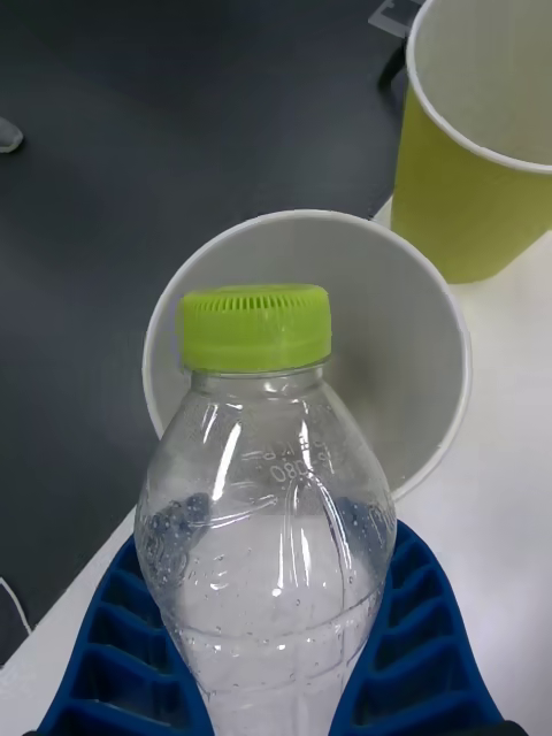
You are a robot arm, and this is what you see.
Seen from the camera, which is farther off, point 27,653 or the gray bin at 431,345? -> Point 27,653.
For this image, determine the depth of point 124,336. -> Around 52.2 inches.
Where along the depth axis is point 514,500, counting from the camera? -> Around 18.3 inches.
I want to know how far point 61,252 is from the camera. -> Around 55.3 inches.
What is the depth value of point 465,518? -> Around 18.3 inches.
